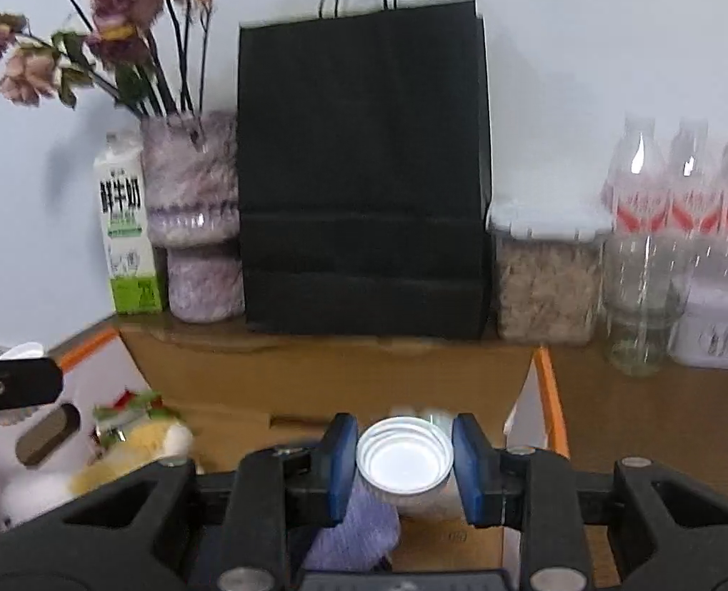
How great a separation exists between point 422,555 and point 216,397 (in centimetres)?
21.6

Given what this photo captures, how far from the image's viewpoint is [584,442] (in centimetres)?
34.2

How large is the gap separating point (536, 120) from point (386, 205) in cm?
19.9

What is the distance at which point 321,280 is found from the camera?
21.46 inches

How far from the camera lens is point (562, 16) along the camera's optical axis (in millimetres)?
488

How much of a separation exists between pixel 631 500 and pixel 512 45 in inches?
21.75

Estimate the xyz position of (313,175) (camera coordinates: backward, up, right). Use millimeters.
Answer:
(-519, 119, -51)

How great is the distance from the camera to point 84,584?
0.051 meters

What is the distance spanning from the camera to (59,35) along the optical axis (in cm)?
50.4

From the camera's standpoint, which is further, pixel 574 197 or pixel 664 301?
pixel 574 197

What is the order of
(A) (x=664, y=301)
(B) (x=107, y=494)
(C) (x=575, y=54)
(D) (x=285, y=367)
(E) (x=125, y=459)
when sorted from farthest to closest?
(C) (x=575, y=54) > (A) (x=664, y=301) > (D) (x=285, y=367) > (E) (x=125, y=459) > (B) (x=107, y=494)

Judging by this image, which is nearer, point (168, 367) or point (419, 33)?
point (168, 367)

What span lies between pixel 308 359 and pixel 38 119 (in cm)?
73.5

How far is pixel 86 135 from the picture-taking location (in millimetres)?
729

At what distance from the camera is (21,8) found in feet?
2.286

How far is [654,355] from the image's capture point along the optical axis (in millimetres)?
428

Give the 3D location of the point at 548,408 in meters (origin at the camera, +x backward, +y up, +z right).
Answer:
(-0.265, -0.060, 0.097)
